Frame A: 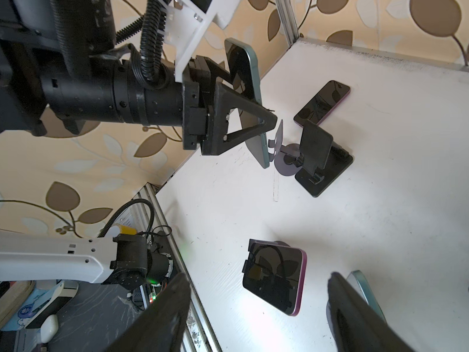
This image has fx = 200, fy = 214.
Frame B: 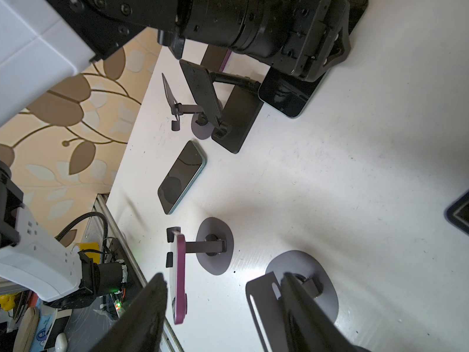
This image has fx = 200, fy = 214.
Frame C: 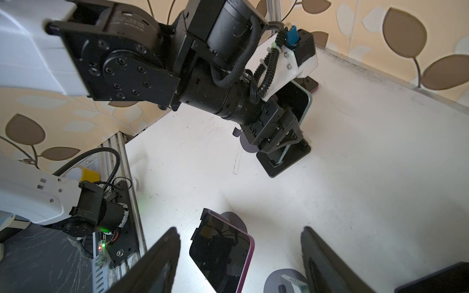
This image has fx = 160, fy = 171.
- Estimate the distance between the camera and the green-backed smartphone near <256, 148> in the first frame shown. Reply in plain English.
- 269mm, roughly.
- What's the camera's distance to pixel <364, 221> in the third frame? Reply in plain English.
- Roughly 293mm.
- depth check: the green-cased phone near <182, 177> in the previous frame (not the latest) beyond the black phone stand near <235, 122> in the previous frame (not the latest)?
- Yep.
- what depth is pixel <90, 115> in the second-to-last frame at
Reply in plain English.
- That's 550mm.
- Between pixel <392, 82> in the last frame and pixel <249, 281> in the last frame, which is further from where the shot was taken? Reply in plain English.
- pixel <392, 82> in the last frame
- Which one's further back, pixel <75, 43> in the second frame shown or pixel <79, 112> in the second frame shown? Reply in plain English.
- Pixel <79, 112> in the second frame shown, I'd say.
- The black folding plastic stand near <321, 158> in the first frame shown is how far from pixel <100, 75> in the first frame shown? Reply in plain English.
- My estimate is 319mm.
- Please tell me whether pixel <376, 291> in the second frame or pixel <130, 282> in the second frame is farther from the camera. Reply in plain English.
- That would be pixel <130, 282> in the second frame.
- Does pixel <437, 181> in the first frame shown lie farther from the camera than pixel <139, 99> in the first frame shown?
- Yep.
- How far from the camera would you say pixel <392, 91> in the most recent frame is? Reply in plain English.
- Estimated at 394mm.
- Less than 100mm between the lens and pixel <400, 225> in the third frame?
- Nope.
